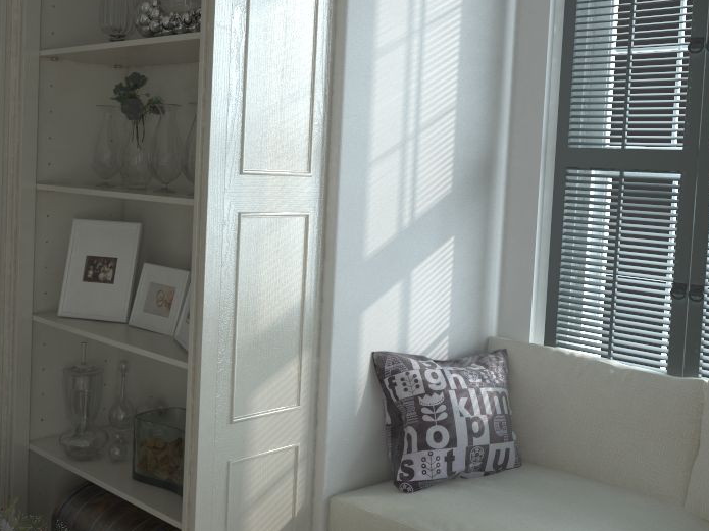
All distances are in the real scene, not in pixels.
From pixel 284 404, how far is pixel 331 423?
16cm

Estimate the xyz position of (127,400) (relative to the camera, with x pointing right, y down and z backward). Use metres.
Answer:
(-0.72, 0.43, -2.85)

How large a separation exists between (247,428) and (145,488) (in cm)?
45

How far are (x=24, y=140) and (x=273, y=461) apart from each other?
4.04 ft

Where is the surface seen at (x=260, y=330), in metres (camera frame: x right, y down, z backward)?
(-0.23, 0.16, -2.25)

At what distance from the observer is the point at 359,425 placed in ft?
8.26

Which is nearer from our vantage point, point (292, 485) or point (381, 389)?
point (292, 485)

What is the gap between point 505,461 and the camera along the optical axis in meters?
2.64

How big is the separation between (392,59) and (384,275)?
23.4 inches

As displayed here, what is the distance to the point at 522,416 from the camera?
276 centimetres

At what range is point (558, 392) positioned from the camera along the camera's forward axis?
270 cm

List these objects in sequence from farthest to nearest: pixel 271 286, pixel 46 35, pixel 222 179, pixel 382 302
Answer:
pixel 46 35 → pixel 382 302 → pixel 271 286 → pixel 222 179

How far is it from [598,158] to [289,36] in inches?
40.7

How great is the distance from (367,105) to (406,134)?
0.59 feet

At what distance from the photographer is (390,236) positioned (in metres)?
2.53

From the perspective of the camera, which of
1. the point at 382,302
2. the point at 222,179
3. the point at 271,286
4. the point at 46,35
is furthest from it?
the point at 46,35

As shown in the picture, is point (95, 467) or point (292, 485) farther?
point (95, 467)

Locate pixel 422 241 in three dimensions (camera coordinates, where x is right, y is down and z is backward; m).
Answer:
(0.20, -0.07, -2.64)

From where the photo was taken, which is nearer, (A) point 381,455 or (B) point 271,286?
(B) point 271,286

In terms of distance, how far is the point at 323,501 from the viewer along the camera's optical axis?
2.44 meters

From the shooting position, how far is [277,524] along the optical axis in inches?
93.5

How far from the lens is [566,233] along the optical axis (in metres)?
2.79

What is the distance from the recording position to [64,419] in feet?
9.59
